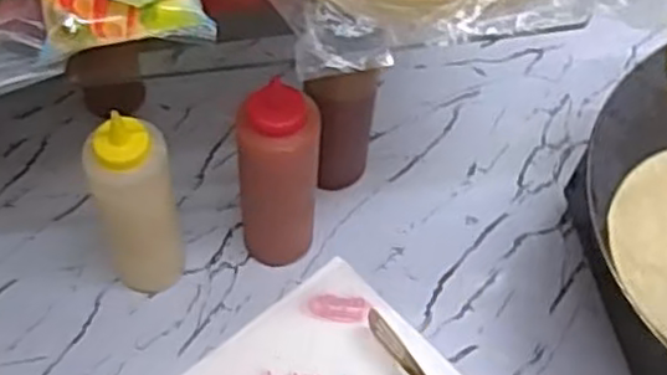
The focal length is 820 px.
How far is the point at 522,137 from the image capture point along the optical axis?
80.9 cm

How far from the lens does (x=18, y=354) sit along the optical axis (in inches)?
25.77

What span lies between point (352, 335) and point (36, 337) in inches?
10.50

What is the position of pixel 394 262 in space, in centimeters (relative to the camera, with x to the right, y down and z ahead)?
(5.0, 6.6, 73.0)

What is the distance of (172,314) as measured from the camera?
68.7 cm

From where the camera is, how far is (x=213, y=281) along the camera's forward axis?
0.708 meters

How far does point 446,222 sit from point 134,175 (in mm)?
308

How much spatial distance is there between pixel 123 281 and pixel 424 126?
1.047 ft

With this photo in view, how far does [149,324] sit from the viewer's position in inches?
26.73

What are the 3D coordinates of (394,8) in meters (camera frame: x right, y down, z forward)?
(0.032, -0.102, 0.499)

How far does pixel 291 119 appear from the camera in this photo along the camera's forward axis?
573 mm

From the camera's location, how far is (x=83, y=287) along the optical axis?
0.694m

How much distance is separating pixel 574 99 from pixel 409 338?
308mm

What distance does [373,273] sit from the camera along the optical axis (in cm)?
72.1

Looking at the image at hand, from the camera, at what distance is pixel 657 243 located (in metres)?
0.587

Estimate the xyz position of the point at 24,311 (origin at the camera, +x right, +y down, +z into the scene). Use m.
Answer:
(-0.268, 0.107, 0.677)
